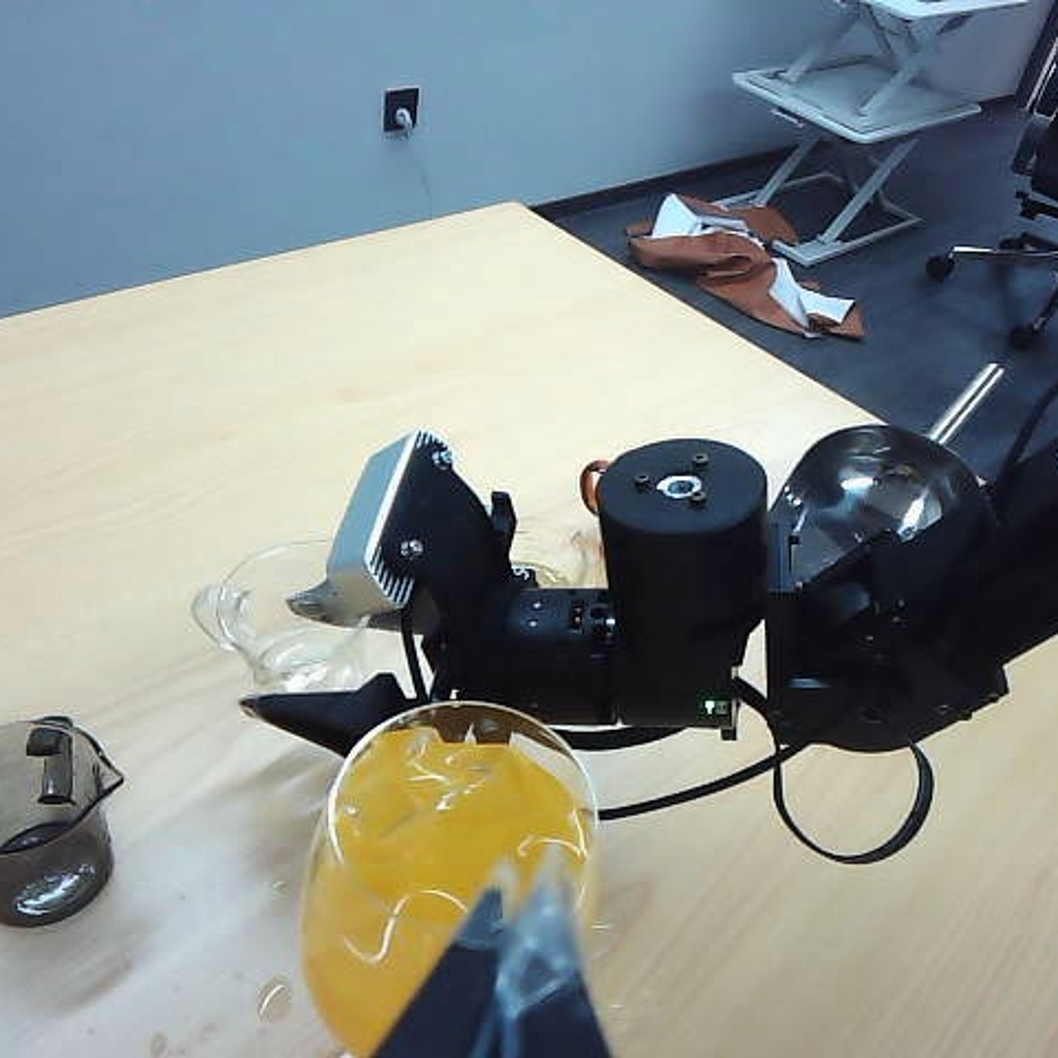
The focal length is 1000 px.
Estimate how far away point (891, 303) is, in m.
2.89
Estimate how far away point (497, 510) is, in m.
0.41
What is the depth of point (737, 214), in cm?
312.7
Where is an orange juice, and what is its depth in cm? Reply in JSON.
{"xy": [426, 814], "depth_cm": 25.2}
